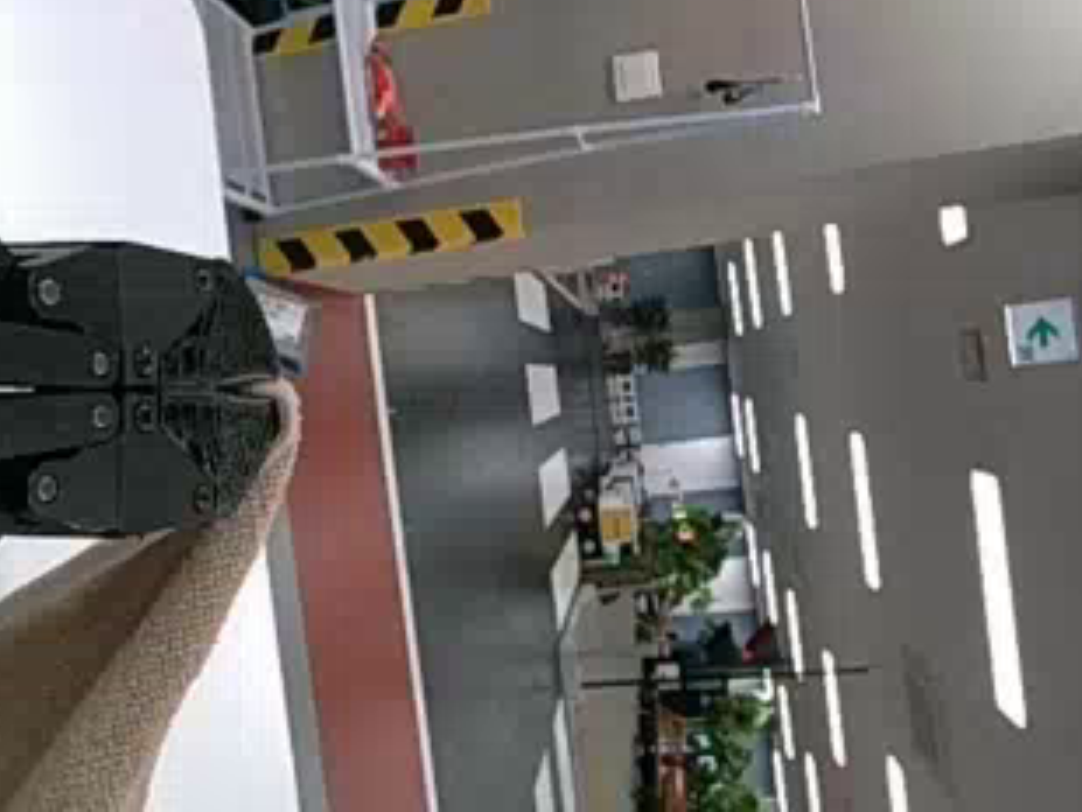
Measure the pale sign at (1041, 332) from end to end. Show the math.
Real size ≈ 22.9 cm
Edge pixels: (1009, 336), (1075, 329)
Size in pixels = √((1075 - 1009)² + (336 - 329)²) = 66 px
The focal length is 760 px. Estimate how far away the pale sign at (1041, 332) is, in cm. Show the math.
Distance = focal length × real size / size in pixels = 760 × 22.9 / 66 = 263.7 cm
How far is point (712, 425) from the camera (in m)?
11.096
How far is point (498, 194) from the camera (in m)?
2.113
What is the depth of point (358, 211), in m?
2.165
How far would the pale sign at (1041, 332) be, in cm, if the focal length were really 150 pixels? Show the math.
Distance = focal length × real size / size in pixels = 150 × 22.9 / 66 = 52.0 cm
